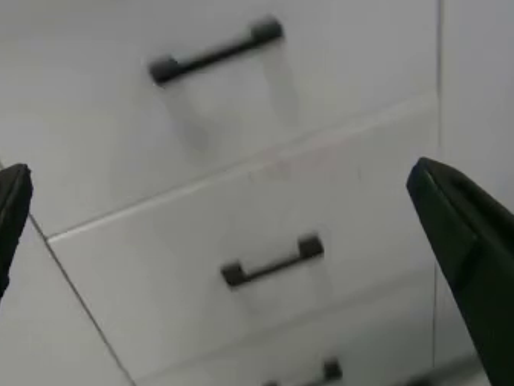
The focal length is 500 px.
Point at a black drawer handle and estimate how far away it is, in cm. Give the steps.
Pixel: (266, 31)
Edges: (150, 75), (280, 25)
Apparent size = √((280 − 150)² + (75 − 25)²) = 139 px
Actual size ≈ 10.1 cm
Depth = focal length × actual size ÷ apparent size = 500 × 10.1 ÷ 139 = 36.3 cm
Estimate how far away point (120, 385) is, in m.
0.541
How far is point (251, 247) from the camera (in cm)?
47.9
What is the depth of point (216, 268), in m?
0.483
